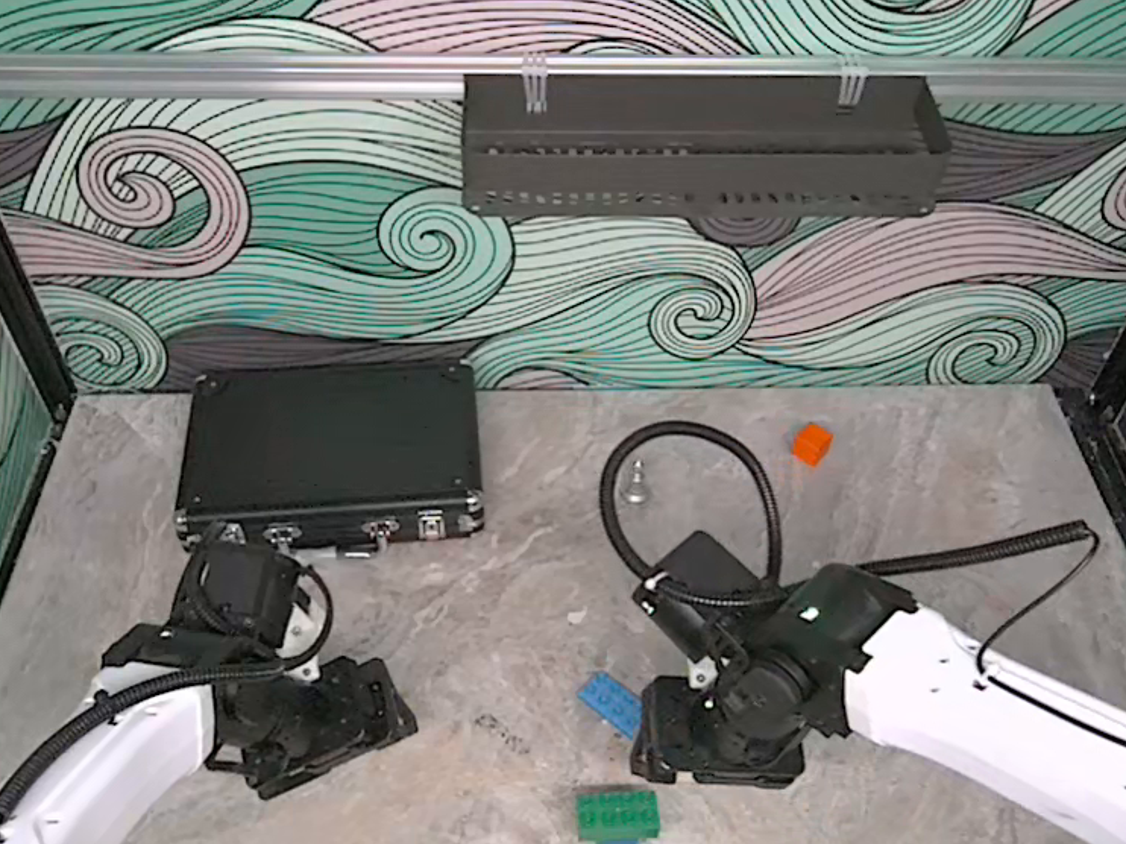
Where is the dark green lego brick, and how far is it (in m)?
(601, 817), 0.866 m
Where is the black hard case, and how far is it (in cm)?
(392, 437), 109.1 cm
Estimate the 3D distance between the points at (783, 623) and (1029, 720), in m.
0.131
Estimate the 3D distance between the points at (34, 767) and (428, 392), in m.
0.731
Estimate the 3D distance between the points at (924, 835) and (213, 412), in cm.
79.4
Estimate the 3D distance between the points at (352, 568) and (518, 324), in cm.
32.4
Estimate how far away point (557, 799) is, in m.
0.933
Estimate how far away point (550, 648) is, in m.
1.030
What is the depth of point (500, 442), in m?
1.203
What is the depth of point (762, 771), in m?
0.734
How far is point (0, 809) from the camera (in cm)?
47.8
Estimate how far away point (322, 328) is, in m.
1.246
